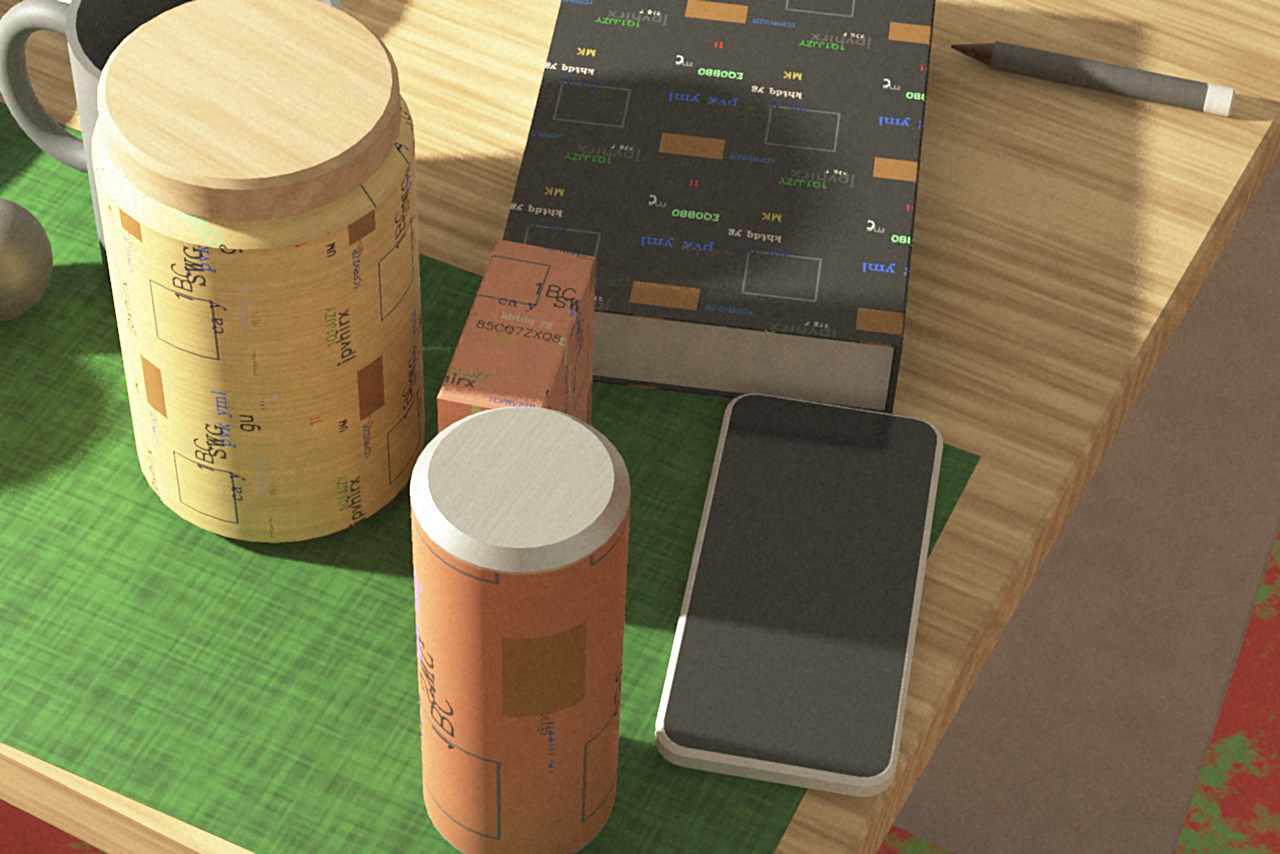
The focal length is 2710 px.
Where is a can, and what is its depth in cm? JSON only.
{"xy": [520, 628], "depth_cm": 65.2}
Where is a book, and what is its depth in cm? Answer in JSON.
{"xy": [735, 189], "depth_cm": 87.2}
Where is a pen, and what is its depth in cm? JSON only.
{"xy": [1102, 76], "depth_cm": 95.4}
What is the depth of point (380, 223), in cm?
73.1
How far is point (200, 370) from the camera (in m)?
0.750
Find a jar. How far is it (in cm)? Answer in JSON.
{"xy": [264, 264], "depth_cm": 71.7}
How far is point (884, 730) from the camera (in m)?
0.760
